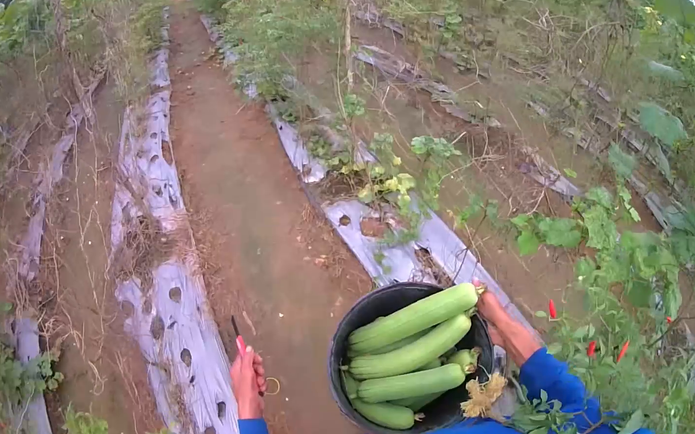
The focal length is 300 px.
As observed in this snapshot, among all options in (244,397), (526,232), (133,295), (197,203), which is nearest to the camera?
(244,397)

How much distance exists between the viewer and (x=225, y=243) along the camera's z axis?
1718 millimetres

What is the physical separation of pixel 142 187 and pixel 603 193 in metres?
2.381

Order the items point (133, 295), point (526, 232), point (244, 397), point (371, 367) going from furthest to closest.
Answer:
1. point (133, 295)
2. point (526, 232)
3. point (371, 367)
4. point (244, 397)

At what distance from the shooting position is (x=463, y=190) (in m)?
1.123

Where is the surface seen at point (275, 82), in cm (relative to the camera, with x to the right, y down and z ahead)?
(-59.2, -110.8, 224.7)

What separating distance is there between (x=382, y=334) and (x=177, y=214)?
1687mm

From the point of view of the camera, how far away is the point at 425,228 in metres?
1.593

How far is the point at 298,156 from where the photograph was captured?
2082 mm

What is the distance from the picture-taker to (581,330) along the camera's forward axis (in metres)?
0.227

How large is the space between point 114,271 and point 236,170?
1179 millimetres

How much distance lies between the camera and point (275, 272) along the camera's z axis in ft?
5.397

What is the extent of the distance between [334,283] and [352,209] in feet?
1.451

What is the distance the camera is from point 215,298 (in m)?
1.479

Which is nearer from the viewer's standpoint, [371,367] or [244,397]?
[244,397]

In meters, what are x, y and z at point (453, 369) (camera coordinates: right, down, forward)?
(0.190, 0.275, 0.464)

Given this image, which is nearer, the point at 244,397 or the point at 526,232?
the point at 244,397

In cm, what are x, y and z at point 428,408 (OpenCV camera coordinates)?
(18.9, 44.8, 57.8)

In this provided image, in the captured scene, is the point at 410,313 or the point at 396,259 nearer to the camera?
the point at 410,313

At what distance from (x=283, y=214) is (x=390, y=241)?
70.3cm

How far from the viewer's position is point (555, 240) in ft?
2.337

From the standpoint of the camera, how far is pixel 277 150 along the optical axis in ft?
7.179

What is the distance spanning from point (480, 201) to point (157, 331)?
5.213 feet
